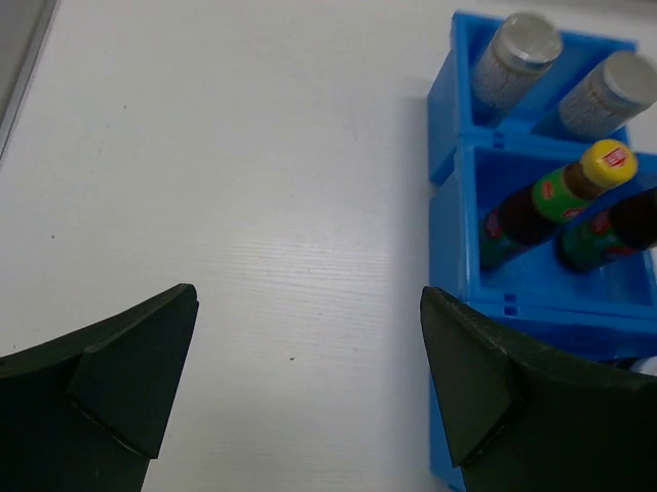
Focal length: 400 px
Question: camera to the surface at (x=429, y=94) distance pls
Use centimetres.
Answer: About 48.8 centimetres from the camera.

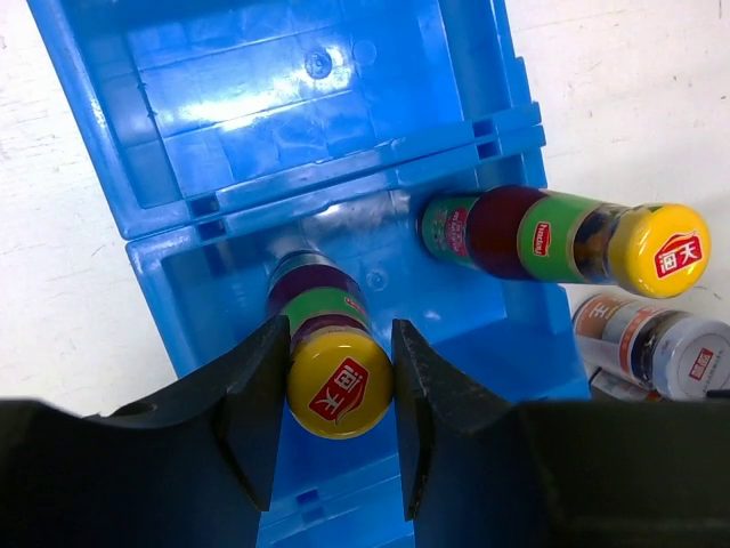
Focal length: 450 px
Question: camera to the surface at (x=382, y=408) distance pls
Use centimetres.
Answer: About 13.4 centimetres from the camera.

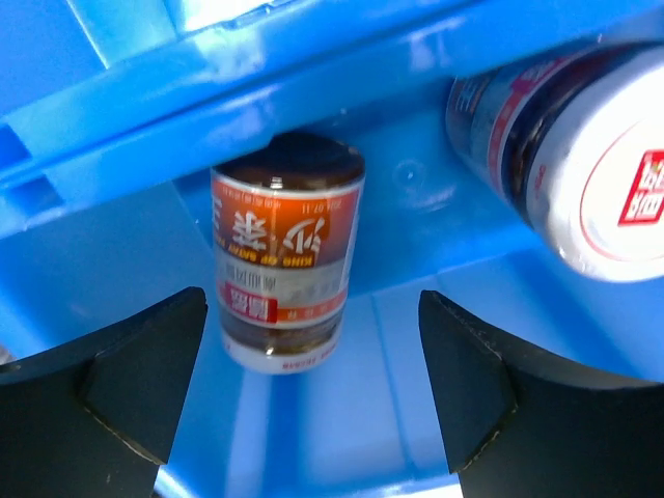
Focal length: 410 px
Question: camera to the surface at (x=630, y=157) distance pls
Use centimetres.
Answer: About 9.8 centimetres from the camera.

